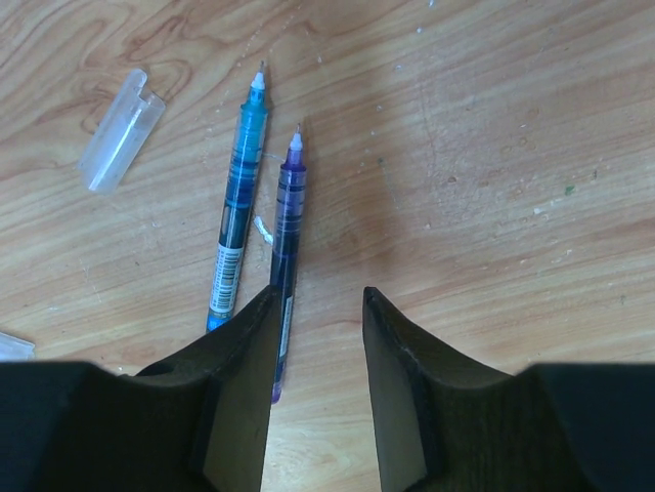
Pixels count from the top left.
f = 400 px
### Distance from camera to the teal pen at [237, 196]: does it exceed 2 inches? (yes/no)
Yes

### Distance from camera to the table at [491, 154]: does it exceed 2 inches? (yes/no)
Yes

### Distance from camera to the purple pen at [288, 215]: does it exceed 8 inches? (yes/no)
No

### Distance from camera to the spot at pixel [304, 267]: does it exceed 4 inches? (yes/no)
Yes

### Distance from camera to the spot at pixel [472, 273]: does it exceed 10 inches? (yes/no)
No

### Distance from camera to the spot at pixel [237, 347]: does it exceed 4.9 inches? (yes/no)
No

